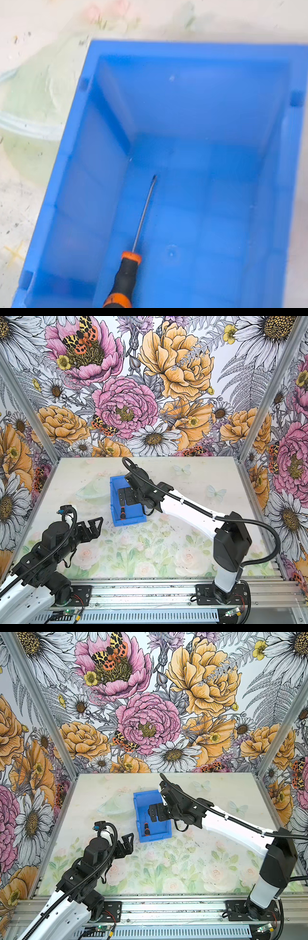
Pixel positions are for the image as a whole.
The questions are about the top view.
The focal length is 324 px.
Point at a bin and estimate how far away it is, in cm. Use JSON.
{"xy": [103, 153], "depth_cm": 27.5}
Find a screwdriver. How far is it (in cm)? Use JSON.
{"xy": [118, 301], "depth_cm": 28.0}
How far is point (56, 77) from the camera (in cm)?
39.5
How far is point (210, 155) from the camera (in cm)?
31.2
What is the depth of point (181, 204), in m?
0.307
